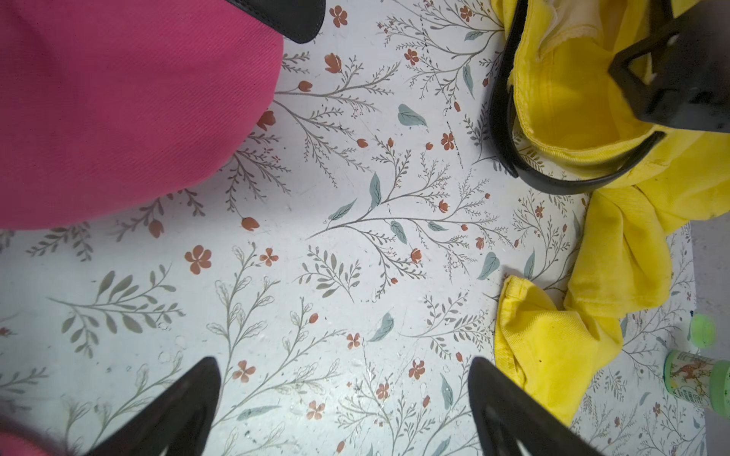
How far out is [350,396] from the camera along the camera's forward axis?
0.20 meters

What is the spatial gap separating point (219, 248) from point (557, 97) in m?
0.33

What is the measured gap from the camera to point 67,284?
14.7 cm

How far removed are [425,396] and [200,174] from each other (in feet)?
0.79

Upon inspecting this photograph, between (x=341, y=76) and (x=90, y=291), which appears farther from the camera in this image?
(x=341, y=76)

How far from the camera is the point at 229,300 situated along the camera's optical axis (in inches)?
6.89

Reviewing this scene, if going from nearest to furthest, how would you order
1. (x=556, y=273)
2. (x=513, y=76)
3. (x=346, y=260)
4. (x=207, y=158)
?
(x=207, y=158) → (x=346, y=260) → (x=513, y=76) → (x=556, y=273)

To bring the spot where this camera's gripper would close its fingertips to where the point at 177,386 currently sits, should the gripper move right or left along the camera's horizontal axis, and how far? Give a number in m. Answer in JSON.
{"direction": "left", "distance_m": 0.052}

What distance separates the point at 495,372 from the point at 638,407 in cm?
44.7

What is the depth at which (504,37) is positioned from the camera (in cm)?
27.3

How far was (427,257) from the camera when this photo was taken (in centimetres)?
23.1

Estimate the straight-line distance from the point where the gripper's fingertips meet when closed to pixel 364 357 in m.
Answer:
0.12

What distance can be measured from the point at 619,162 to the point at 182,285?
36.0 centimetres

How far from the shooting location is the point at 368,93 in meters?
0.22

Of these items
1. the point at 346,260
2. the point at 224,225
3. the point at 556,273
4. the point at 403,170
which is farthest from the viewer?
the point at 556,273

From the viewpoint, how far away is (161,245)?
163 millimetres

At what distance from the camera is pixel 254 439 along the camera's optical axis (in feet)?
0.58

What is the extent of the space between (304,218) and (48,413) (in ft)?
0.58

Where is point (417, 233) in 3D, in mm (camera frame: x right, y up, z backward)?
(62, -7, -229)

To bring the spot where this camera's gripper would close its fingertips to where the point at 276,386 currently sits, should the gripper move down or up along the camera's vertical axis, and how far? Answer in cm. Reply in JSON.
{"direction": "down", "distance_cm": 5.8}

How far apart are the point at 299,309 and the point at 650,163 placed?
34.6 cm

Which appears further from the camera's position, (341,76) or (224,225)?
(341,76)

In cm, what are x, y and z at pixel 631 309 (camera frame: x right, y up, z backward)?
(31.4, -8.6, -28.1)

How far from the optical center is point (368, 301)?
210 mm

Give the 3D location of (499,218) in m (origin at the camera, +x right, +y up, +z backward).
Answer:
(0.155, 0.007, -0.261)

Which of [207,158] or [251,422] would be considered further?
[251,422]

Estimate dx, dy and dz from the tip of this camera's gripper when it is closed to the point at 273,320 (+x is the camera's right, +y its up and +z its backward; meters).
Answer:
(-0.053, -0.014, -0.089)
